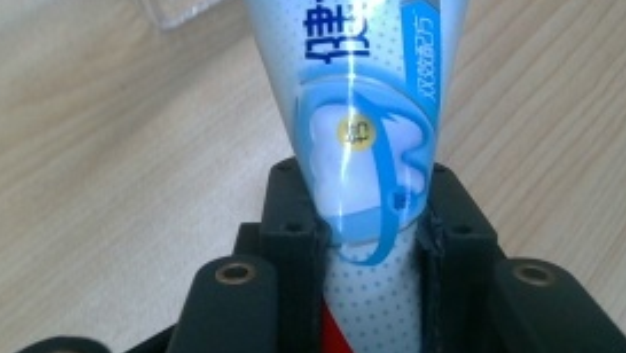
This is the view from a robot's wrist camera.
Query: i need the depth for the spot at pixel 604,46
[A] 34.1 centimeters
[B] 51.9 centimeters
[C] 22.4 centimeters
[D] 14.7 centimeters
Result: C
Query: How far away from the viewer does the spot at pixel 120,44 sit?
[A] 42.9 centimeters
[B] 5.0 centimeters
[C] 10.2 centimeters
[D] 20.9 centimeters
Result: D
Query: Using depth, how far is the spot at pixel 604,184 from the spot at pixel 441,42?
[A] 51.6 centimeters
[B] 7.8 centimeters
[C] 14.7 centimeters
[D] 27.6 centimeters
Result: C
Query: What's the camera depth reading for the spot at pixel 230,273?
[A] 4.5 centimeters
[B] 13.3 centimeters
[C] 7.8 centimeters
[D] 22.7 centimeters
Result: C
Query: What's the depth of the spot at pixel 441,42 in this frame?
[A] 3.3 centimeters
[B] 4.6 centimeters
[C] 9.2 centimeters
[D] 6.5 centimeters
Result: C
